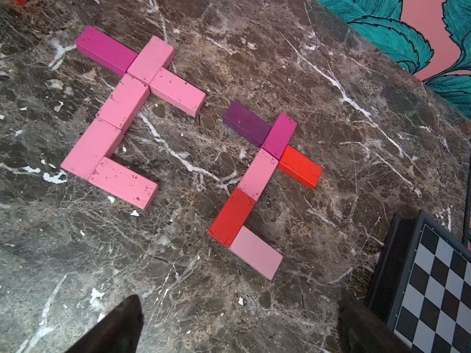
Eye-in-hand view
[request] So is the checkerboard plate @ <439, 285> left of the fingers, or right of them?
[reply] right
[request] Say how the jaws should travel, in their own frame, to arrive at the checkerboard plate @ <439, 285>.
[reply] right by 10.4 inches; down by 5.6 inches; forward by 5.1 inches
